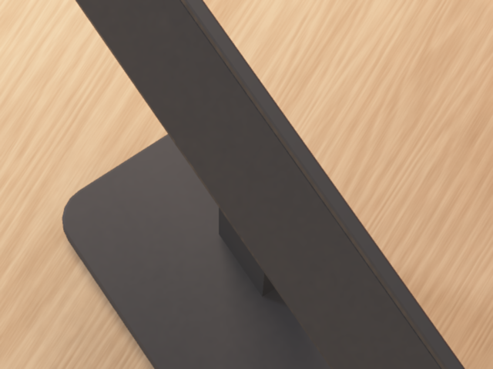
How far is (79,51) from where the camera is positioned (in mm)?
1586

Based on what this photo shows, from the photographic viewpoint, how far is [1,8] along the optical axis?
1594 millimetres

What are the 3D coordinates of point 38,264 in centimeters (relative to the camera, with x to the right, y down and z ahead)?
(-14.7, 5.7, 154.3)

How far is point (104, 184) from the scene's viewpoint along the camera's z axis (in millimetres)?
1549

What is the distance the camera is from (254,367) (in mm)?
1515

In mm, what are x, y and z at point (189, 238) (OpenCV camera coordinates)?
(-40, 38, 1539)

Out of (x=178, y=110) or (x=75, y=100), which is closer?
(x=178, y=110)

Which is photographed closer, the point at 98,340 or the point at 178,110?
the point at 178,110

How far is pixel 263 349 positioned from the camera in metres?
1.52

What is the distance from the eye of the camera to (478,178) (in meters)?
1.56

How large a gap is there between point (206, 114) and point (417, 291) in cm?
34.9

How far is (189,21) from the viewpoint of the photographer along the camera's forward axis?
1.13 meters

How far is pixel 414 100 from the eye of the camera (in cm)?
157.9

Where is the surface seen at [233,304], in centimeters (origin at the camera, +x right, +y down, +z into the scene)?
(-0.9, 8.5, 152.6)

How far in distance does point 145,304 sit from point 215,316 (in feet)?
0.16

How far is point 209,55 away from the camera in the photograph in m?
1.14

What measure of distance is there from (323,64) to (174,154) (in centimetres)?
13.0

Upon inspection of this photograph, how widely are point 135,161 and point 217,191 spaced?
0.643 ft

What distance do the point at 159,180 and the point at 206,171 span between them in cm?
19.0

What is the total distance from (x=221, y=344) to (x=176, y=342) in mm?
32
